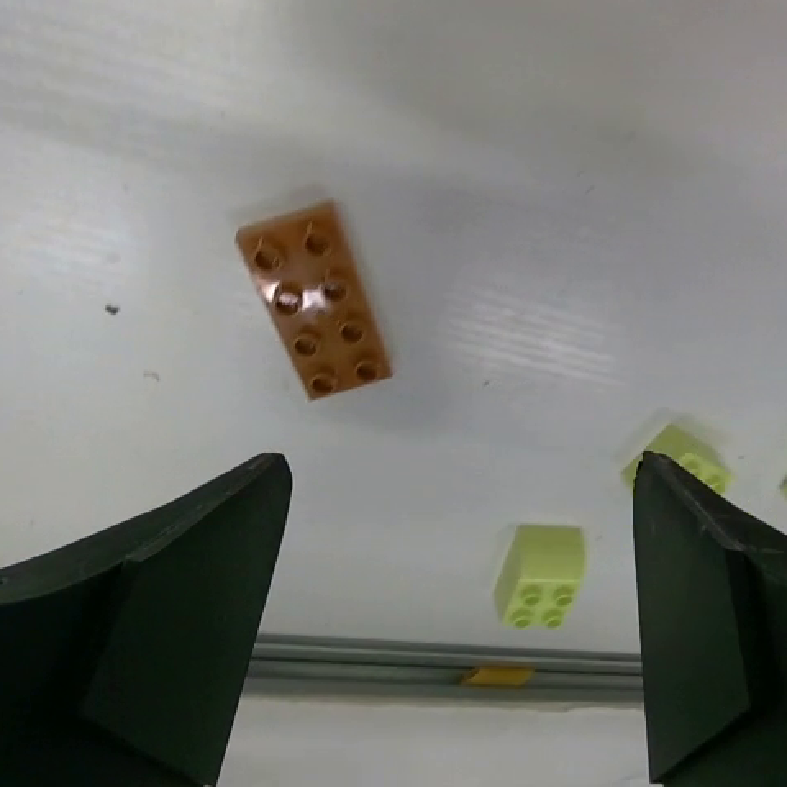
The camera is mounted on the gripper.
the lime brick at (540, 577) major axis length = 5.1 centimeters
